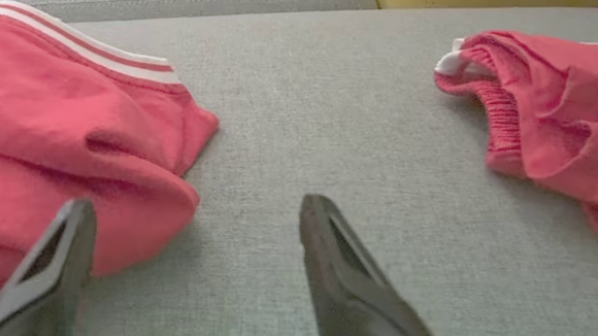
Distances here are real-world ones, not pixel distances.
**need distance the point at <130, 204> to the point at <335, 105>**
158 mm

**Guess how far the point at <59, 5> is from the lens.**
600 mm

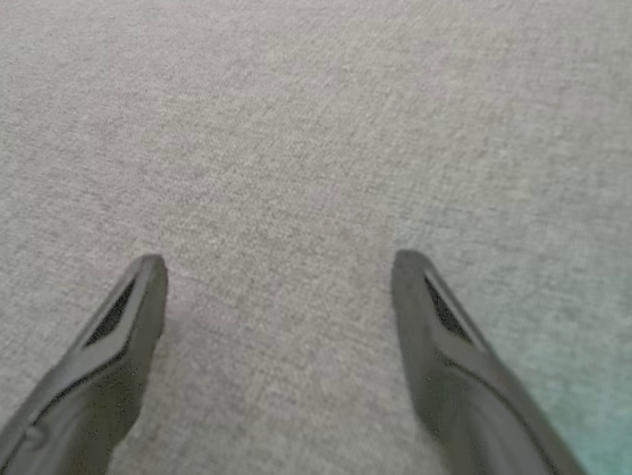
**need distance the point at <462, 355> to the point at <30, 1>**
290 mm

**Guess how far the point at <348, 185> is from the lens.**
125 mm

